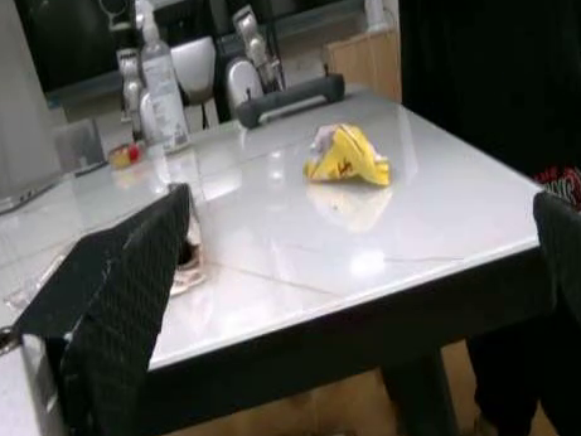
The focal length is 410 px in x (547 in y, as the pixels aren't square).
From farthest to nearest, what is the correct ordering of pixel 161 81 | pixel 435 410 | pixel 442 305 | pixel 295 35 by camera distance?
pixel 295 35 > pixel 161 81 > pixel 435 410 > pixel 442 305

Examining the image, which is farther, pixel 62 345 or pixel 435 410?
pixel 435 410

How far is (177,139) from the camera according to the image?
2.482 ft

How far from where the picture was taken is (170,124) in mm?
747

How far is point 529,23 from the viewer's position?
437 millimetres

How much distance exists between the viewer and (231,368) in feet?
0.717

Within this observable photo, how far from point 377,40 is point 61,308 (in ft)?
7.122

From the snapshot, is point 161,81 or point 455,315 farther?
point 161,81

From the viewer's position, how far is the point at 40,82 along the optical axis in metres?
2.280

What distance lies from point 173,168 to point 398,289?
19.78 inches

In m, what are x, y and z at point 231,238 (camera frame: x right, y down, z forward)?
(-0.046, 0.012, 0.330)

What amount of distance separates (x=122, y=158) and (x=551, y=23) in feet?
2.330

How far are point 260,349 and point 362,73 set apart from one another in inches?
79.37

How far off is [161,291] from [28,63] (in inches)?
107.90

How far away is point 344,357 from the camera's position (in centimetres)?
22.1

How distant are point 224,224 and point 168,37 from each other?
2.598ft

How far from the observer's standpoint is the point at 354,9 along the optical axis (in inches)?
85.55

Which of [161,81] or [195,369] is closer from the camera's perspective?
[195,369]

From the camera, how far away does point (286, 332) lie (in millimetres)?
213

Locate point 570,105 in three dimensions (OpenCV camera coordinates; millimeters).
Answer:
(317, -95, 434)

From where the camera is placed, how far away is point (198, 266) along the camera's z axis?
29.8 centimetres

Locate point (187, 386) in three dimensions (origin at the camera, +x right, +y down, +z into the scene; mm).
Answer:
(-54, 66, 222)

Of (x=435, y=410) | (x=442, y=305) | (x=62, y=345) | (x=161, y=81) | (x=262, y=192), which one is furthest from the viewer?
(x=161, y=81)
